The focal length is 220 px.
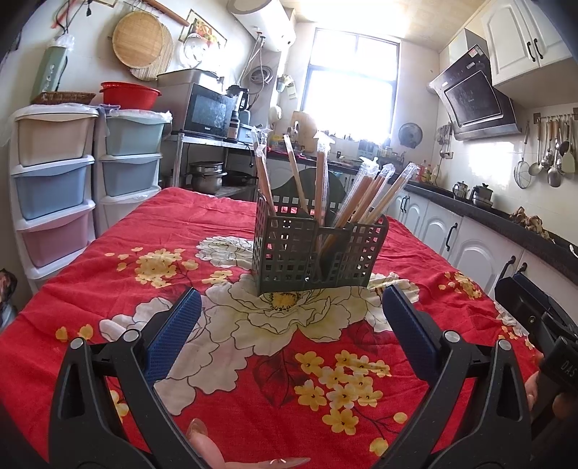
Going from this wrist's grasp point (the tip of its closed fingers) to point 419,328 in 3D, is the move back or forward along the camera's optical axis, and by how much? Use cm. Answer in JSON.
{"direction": "back", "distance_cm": 5.9}

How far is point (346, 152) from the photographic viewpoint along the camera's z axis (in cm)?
235.1

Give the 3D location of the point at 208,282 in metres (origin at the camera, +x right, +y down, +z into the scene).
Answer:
(-0.101, 0.066, 0.265)

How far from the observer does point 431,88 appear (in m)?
1.837

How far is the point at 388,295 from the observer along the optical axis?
0.333ft

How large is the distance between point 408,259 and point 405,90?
2592mm

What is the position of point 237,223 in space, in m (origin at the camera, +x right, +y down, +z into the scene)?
(-0.114, -0.015, 0.488)

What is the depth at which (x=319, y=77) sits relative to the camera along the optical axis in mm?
2274

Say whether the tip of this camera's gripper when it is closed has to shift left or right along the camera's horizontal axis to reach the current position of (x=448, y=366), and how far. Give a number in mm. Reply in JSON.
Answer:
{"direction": "right", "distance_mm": 52}

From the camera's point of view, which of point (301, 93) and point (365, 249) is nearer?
point (365, 249)

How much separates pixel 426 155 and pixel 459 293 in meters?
2.380

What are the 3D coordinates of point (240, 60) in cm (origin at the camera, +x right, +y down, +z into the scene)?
(-47.2, -166.1, 167.8)

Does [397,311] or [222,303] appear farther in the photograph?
[222,303]

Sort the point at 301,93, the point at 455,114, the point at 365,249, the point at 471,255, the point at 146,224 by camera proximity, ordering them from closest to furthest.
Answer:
the point at 365,249, the point at 146,224, the point at 471,255, the point at 455,114, the point at 301,93

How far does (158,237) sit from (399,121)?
2656 mm

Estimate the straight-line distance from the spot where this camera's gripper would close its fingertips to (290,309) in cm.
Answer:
13.0

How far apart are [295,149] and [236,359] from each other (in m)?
2.372

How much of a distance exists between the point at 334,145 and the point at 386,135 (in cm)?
64.8

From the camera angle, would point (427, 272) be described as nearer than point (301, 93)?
Yes

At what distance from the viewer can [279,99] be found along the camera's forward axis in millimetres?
2283

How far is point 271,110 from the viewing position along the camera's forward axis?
216.5 cm

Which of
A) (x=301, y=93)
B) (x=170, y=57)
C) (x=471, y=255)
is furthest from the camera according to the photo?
(x=301, y=93)

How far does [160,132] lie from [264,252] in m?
0.859

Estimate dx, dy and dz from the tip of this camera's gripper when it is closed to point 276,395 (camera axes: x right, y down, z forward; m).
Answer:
(-0.010, 0.095, 0.009)

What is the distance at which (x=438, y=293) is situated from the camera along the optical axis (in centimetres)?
32.7

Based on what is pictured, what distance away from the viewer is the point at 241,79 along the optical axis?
1.832 metres

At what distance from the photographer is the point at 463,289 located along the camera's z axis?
0.340 meters
